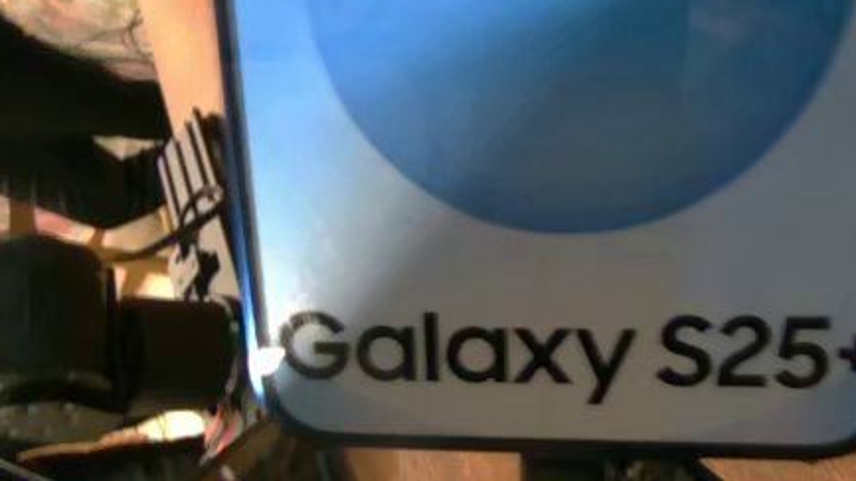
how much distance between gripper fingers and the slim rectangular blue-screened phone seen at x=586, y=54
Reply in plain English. Distance is 2.4 inches.
